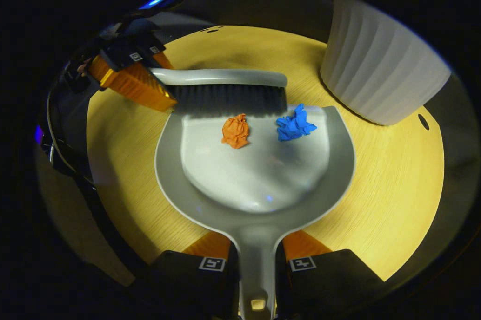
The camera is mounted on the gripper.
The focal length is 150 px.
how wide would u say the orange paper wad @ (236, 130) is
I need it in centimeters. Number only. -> 3.4
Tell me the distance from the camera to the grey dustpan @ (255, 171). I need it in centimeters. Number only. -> 17.9
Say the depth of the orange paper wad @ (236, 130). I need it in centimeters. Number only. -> 17.9
